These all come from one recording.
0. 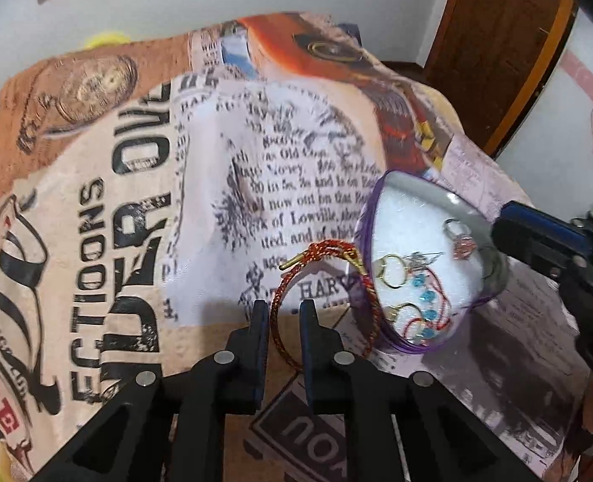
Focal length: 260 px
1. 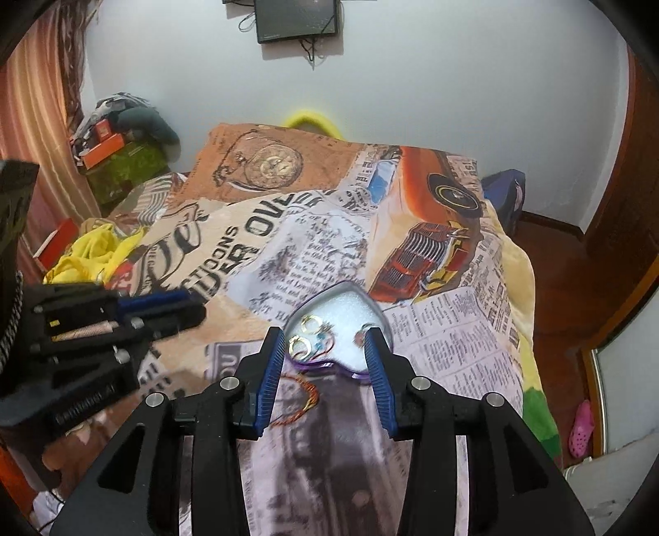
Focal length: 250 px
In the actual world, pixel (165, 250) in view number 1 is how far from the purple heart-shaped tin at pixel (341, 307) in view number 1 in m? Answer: Around 0.277 m.
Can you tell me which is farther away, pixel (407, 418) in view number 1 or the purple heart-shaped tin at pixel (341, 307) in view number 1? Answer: The purple heart-shaped tin at pixel (341, 307) in view number 1, I'd say.
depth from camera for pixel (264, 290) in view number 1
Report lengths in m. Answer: 0.283 m, roughly.
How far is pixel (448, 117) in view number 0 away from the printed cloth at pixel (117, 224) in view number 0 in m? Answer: Best guess: 0.470 m.
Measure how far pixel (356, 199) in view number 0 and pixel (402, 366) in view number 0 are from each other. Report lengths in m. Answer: That's roughly 0.104 m.
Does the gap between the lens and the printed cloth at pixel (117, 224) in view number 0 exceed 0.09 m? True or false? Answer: true
